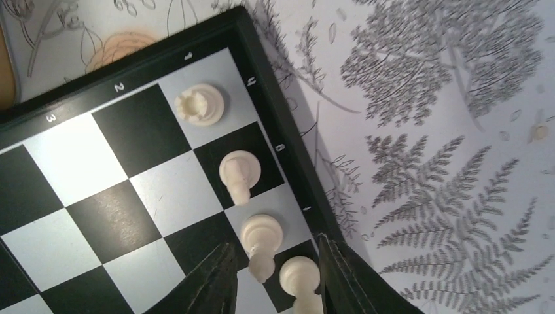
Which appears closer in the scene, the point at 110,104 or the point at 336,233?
the point at 110,104

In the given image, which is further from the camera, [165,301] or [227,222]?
[227,222]

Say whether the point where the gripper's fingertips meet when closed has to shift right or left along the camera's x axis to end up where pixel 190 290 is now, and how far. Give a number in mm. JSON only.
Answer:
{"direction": "left", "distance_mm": 21}

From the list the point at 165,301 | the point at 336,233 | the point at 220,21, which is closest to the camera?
the point at 165,301

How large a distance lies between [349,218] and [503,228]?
0.317 feet

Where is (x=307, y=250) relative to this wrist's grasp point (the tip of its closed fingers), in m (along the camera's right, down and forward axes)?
(0.013, 0.011, 0.044)

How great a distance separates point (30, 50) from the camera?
0.126 metres

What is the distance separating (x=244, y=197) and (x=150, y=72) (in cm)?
6.7

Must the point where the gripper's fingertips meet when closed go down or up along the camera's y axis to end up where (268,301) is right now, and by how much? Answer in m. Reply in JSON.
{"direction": "down", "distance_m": 0.039}

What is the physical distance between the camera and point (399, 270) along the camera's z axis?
0.545 ft

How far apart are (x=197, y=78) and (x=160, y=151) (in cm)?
3.6

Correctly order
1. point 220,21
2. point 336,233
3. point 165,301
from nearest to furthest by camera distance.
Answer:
point 165,301 < point 220,21 < point 336,233

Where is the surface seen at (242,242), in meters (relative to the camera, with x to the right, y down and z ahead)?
(-0.017, 0.039, 0.133)

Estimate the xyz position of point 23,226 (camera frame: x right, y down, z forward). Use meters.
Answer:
(-0.114, 0.030, 0.125)

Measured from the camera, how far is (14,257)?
127 mm

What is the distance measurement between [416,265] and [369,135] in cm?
8.6

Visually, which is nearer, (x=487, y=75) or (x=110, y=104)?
(x=110, y=104)

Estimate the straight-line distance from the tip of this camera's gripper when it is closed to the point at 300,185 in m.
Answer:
0.043

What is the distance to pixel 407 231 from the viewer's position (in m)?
0.161

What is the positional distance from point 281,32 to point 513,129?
138 millimetres

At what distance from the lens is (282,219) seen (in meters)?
0.135

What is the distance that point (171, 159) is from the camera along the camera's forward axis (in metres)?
0.125

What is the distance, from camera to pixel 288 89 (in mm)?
139

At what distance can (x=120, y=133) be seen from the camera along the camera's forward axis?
0.395 ft

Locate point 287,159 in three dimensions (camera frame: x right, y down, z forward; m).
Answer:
(0.004, 0.000, 0.129)

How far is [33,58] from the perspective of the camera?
12.6 cm

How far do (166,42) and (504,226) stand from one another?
0.209 m
